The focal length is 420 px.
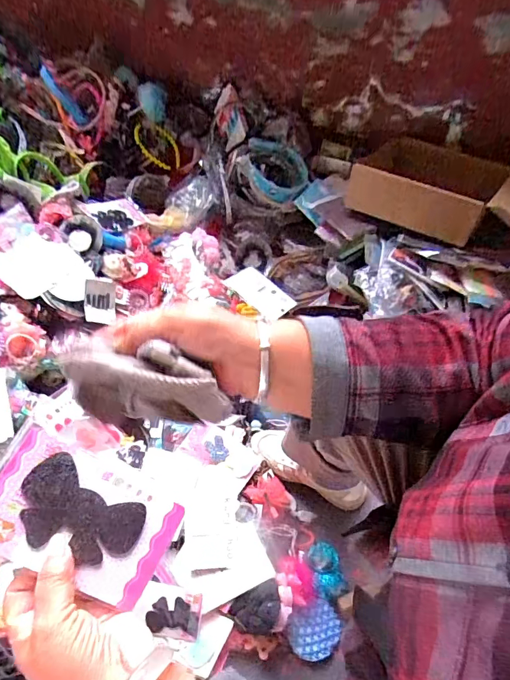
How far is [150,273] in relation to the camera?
0.953m

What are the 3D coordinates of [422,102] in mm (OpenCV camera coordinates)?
(432, -572, 1265)

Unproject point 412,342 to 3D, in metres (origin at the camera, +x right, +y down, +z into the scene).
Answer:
(0.124, 0.010, 0.342)

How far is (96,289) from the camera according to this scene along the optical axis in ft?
2.879

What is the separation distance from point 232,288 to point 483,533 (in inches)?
31.17

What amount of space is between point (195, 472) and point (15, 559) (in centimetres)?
47.5

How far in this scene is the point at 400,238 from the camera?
954 millimetres

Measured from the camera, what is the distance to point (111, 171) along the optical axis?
1.207m

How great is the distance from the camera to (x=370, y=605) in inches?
13.22

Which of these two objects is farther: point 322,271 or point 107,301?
point 322,271

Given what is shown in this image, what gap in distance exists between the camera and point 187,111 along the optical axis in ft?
4.465

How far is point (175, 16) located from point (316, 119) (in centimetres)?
43.5

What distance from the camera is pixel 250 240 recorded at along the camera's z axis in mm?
1180

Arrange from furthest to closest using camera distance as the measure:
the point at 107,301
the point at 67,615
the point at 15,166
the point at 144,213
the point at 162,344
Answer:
the point at 144,213, the point at 15,166, the point at 107,301, the point at 162,344, the point at 67,615

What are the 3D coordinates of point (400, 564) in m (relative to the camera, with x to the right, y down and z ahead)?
(0.096, 0.150, 0.252)

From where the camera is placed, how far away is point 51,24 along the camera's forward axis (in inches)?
60.05

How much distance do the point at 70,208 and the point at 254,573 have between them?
846 millimetres

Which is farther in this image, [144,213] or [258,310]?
[144,213]

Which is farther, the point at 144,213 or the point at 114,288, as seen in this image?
the point at 144,213

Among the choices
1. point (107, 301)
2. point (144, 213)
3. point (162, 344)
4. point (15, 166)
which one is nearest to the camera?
point (162, 344)

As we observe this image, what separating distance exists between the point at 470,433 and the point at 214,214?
3.073 ft

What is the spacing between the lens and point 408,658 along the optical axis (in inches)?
8.60

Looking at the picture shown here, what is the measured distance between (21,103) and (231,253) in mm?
571
